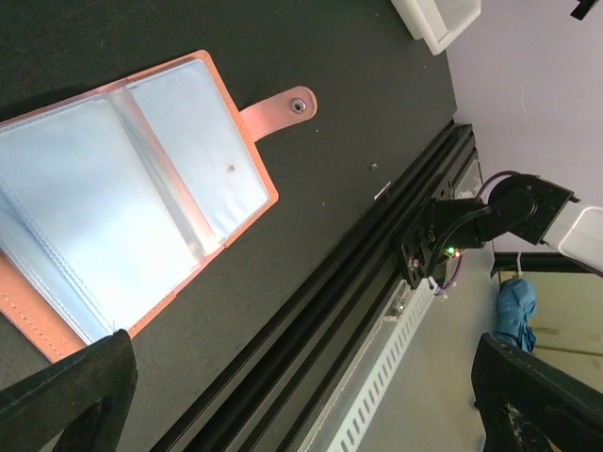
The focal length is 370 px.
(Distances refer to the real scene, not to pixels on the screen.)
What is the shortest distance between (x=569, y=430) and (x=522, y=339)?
76.9 centimetres

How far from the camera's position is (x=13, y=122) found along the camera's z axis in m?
0.14

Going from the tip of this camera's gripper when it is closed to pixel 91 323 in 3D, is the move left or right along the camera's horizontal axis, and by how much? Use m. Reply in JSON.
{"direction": "left", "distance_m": 0.091}

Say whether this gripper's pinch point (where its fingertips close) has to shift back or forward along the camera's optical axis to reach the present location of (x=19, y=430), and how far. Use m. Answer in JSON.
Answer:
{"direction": "back", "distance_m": 0.037}

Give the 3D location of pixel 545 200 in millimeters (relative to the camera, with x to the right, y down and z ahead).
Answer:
(245, -29, 371)

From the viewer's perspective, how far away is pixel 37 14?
0.505 ft

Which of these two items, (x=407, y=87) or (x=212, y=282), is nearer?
(x=212, y=282)

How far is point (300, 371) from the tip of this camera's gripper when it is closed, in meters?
0.19

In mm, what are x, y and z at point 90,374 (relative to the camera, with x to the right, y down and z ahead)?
(-44, 30, 76)

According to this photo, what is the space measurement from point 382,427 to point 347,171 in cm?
25.8

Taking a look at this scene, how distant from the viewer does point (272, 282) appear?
25.9cm

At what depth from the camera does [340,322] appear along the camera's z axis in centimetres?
32.0

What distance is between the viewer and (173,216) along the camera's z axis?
0.623 ft

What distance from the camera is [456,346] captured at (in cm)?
56.0

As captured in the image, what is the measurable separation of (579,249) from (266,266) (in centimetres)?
31.5

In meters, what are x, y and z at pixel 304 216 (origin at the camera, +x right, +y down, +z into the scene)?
(0.002, -0.010, 0.288)

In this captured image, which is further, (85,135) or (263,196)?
(263,196)

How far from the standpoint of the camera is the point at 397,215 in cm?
41.8

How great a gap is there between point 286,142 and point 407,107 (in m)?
0.24

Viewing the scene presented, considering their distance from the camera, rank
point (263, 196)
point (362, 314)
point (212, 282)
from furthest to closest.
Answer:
point (362, 314) > point (263, 196) > point (212, 282)

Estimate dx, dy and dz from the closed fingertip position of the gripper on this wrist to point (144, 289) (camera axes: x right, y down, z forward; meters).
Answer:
(-0.075, -0.005, 0.078)

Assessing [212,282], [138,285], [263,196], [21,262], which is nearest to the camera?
[21,262]

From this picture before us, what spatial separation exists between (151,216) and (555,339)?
13.593 ft

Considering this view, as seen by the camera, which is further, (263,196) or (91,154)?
(263,196)

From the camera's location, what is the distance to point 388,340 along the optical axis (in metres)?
0.38

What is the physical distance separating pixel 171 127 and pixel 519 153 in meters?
0.67

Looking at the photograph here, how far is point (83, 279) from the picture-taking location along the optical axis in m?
0.15
